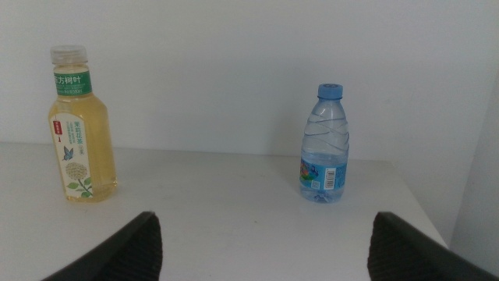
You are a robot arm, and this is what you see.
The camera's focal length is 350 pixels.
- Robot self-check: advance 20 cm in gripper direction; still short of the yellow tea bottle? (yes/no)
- Yes.
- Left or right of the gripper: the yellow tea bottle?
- Left!
